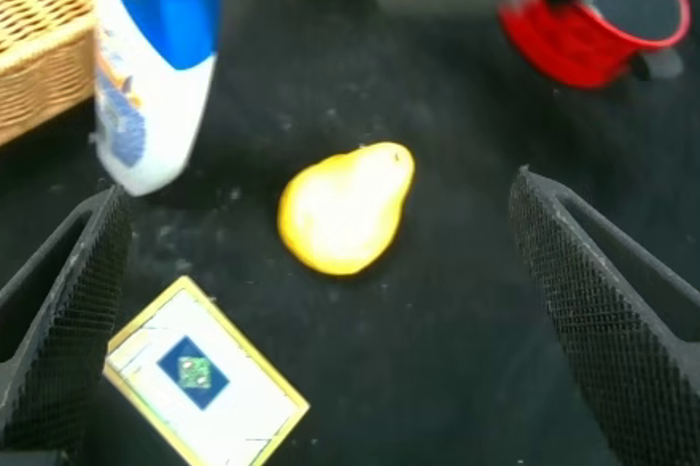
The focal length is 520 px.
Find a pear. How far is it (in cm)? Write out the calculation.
Pixel: (342, 198)
Edges: (323, 270), (357, 150)
Size in pixels = √((357 - 323)² + (270 - 150)²) = 125 px
Real size ≈ 7.2 cm
Depth = focal length · real size / size in pixels = 520 · 7.2 / 125 = 30.0 cm
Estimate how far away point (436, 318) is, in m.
0.330
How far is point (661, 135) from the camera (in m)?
0.470
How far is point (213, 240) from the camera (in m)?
0.305
